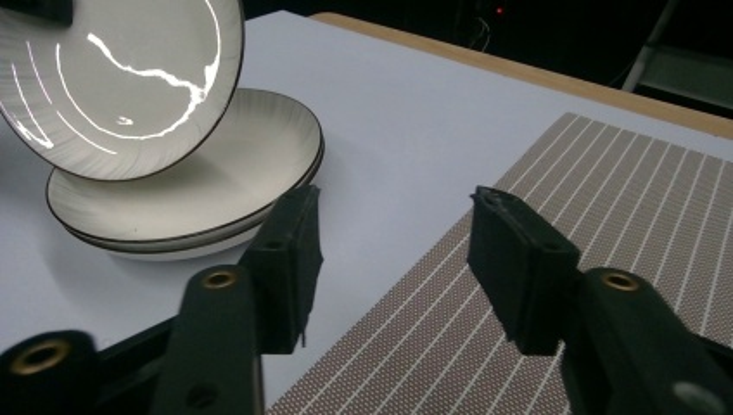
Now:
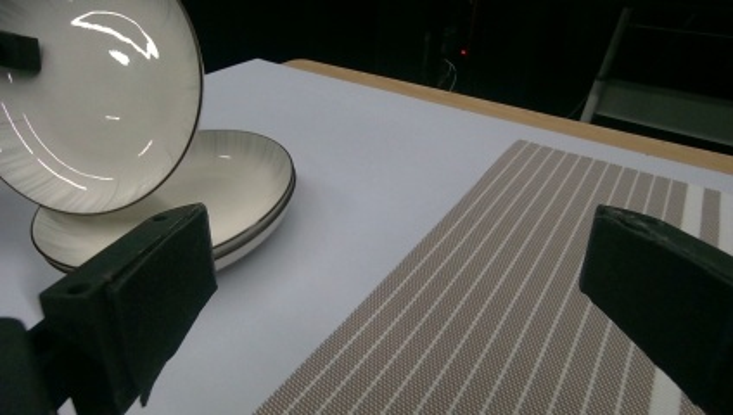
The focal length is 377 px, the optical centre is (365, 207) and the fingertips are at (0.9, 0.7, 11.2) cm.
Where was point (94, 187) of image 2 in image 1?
[117, 151]
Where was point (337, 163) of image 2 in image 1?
[367, 129]
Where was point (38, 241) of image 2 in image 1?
[54, 204]
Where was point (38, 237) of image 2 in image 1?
[54, 200]
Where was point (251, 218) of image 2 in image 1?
[280, 187]
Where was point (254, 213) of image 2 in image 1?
[280, 182]
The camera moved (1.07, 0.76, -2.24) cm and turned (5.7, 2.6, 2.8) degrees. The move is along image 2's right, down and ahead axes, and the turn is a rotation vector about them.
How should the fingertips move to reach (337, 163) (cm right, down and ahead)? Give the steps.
Match in image 1: (367, 129)
Lens distortion: small
With the camera's turn undone = (367, 129) rotated by (-5.7, -2.6, -2.8) degrees = (347, 168)
Shift in x = 347 - 337 = 10 px
Pixels from centre = 347 - 365 = -18 px
Depth = (focal length * move right - pixels from centre * move ahead) / shift = (377 * 1.07 - (-18) * (-2.24)) / 10 = (403.39 - 40.32) / 10 = 363.07 / 10 = 36.3 cm
Right of the camera = (x - centre x) * depth / focal length = (337 - 365) * 36.3 / 377 = -2.7 cm
Down from the camera = (y - centre y) * depth / focal length = (163 - 207) * 36.3 / 377 = -4.2 cm
From the fingertips = (right, down, depth) - fingertips = (-2.7, -4.2, 36.3) - (0.9, 0.7, 11.2) = (-3.6, -4.9, 25.1) cm
If I closed now, would that point be between the fingertips? no
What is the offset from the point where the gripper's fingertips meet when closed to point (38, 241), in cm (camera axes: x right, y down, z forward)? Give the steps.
Match in image 1: (54, 204)
Lens distortion: small
With the camera's turn undone = (54, 204) rotated by (-5.7, -2.6, -2.8) degrees = (23, 259)
Shift in y = 259 - 241 = 18 px
Pixels from centre = 259 - 207 = 52 px
Depth = (focal length * move down - pixels from centre * move ahead) / shift = (377 * 0.76 - 52 * (-2.24)) / 18 = (286.52 - (-116.48)) / 18 = 403 / 18 = 22.4 cm
Right of the camera ≈ -19.6 cm
Down from the camera ≈ 2.0 cm
From the fingertips = (right, down, depth) - fingertips = (-19.6, 2.0, 22.4) - (0.9, 0.7, 11.2) = (-20.5, 1.3, 11.2) cm
If I closed now, would that point be between the fingertips? no
